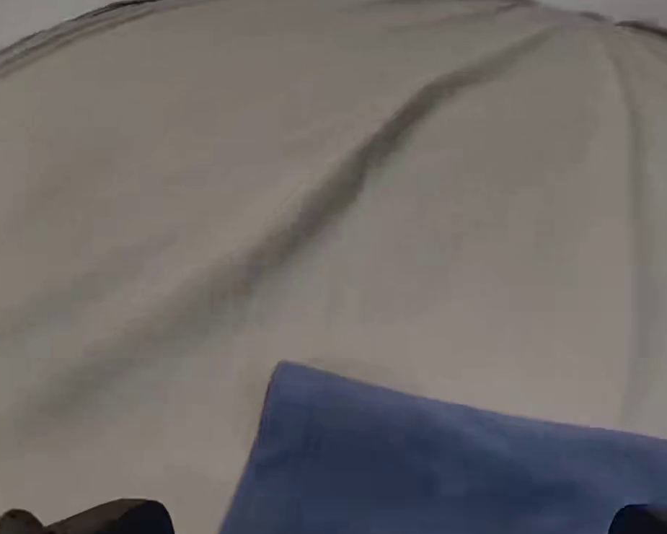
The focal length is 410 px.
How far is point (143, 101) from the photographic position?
0.938ft

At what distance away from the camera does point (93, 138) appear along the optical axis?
0.834 feet

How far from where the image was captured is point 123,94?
0.984 ft

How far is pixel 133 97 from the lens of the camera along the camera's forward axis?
11.55 inches

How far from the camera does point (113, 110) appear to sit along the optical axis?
280 millimetres

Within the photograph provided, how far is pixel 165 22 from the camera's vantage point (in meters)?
0.453

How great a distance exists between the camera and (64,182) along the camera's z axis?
0.220m

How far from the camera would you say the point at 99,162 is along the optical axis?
0.235 meters

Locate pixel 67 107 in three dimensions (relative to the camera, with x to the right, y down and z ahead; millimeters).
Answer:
(-232, -141, 296)

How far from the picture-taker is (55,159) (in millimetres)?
238
